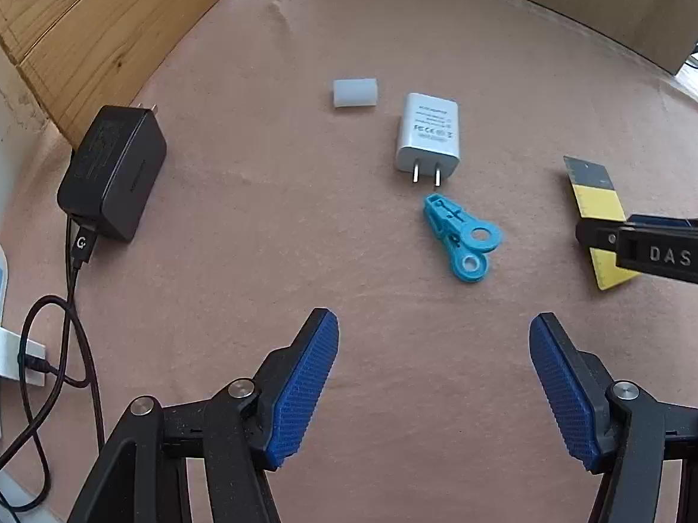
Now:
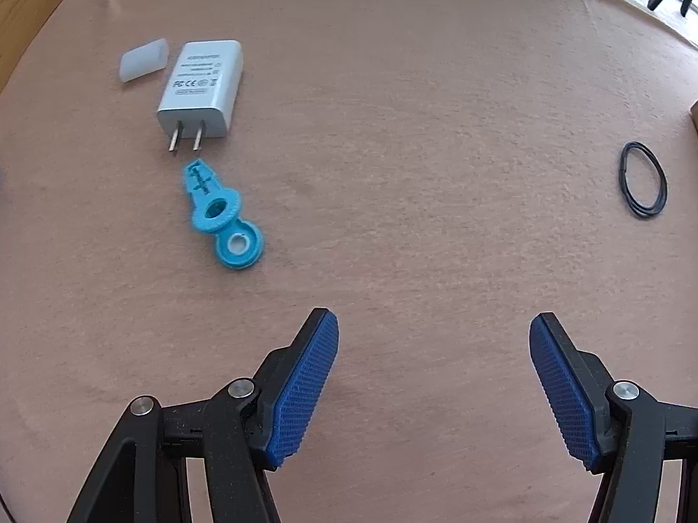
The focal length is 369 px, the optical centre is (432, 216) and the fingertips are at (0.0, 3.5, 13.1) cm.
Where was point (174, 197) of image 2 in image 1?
[410, 219]
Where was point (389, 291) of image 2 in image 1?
[566, 307]
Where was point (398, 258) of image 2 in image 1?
[570, 285]
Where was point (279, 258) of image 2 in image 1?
[498, 277]
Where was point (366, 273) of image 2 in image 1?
[553, 293]
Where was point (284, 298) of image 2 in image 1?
[503, 306]
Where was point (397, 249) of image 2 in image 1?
[570, 279]
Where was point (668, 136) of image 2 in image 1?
out of view
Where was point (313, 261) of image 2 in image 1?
[520, 282]
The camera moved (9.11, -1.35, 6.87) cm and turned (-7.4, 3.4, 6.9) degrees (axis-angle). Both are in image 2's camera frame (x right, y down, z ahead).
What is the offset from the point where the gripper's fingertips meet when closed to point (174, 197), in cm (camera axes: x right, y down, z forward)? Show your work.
Match in image 1: (410, 219)
Lens distortion: too large to triangulate
Estimated depth ~ 13.8 cm
Right of the camera ~ -11.8 cm
Down from the camera ~ -0.9 cm
From the fingertips = (right, down, depth) - fingertips = (-11.8, -0.9, 13.8) - (0.0, 3.5, 13.1) = (-11.8, -4.4, 0.7) cm
Is that point where the fingertips would close? no
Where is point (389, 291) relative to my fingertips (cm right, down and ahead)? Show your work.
Match in image 1: (566, 307)
Lens distortion: too large to triangulate
Estimated depth ~ 14.8 cm
Right of the camera = (x - centre x) * depth / focal length = (389 - 432) * 14.8 / 369 = -1.7 cm
Down from the camera = (y - centre y) * depth / focal length = (291 - 216) * 14.8 / 369 = 3.0 cm
From the fingertips = (right, down, depth) - fingertips = (-1.7, 3.0, 14.8) - (0.0, 3.5, 13.1) = (-1.7, -0.5, 1.7) cm
Is that point where the fingertips would close? no
